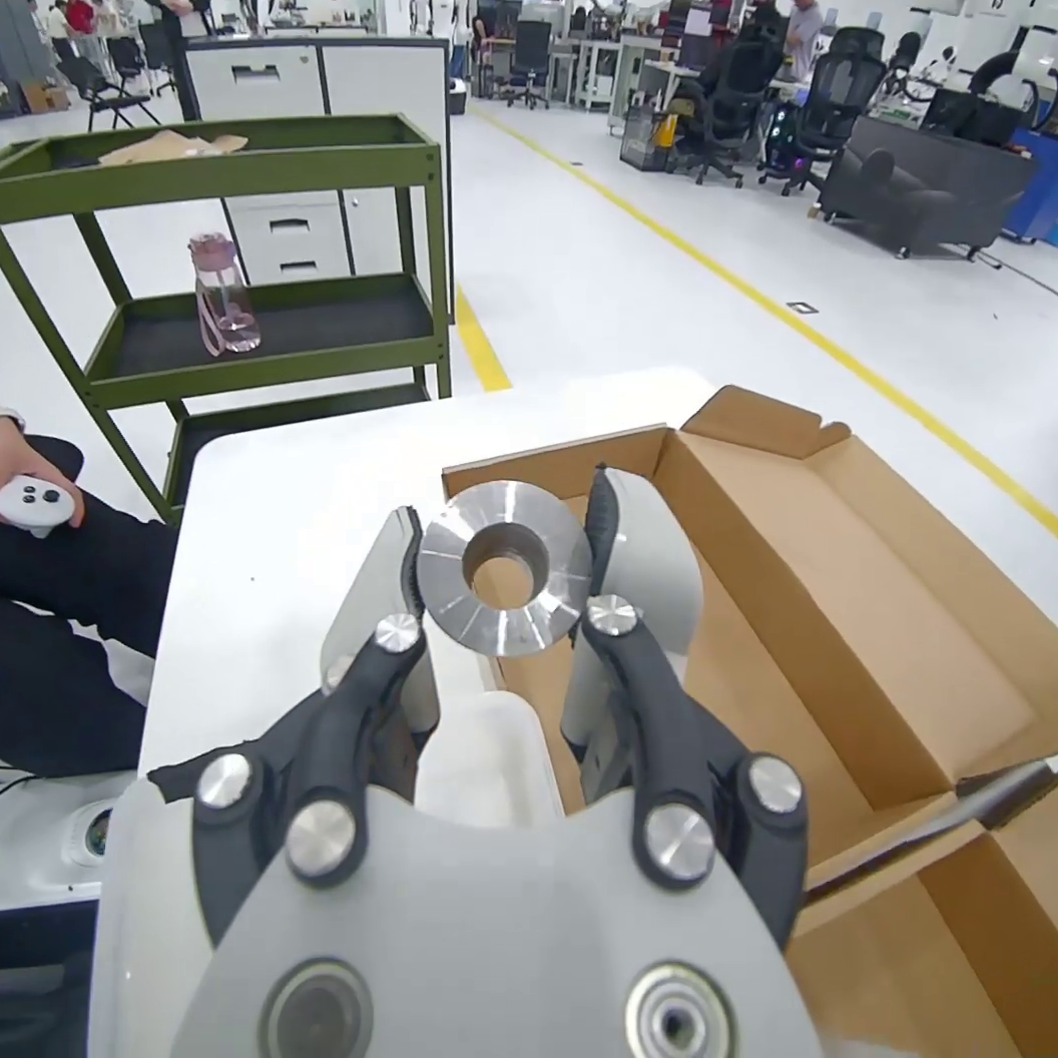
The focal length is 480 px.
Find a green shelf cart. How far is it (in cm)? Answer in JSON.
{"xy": [326, 329], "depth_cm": 102.7}
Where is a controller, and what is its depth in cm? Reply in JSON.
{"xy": [32, 505], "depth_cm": 46.8}
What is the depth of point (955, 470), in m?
1.39
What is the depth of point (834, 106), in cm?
301.6
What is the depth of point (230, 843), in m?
0.06
